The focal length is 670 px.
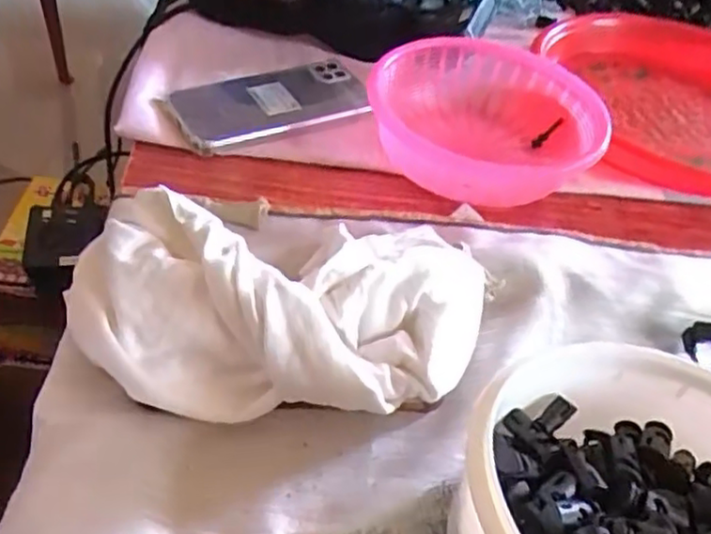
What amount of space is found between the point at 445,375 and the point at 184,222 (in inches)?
6.39

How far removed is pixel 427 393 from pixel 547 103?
324mm

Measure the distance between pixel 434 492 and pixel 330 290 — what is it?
0.369ft

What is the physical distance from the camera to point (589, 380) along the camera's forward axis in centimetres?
32.9

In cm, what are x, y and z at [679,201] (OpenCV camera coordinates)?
(24.8, -4.9, 56.0)

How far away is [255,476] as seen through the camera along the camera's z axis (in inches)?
12.59

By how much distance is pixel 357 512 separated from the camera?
316 mm

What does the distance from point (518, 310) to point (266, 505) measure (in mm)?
202

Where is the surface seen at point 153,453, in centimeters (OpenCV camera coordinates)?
(-10.0, 9.2, 31.5)

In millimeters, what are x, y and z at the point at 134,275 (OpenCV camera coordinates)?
(-118, 5, 342)

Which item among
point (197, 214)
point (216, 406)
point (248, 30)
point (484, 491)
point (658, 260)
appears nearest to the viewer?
point (484, 491)

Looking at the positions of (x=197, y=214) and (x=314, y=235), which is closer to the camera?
(x=197, y=214)

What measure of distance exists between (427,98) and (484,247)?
8.30 inches

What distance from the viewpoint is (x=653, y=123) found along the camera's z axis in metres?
0.642

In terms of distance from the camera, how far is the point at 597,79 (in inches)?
26.67

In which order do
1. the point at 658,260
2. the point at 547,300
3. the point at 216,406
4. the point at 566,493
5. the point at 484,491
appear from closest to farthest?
the point at 484,491 → the point at 566,493 → the point at 216,406 → the point at 547,300 → the point at 658,260

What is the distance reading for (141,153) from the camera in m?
0.521

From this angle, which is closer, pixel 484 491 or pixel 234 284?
pixel 484 491

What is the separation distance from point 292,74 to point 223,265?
33.6 cm

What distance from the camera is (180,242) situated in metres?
0.354

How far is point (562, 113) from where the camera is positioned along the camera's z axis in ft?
1.867

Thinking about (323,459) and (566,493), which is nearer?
(566,493)

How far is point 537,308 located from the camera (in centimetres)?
42.1
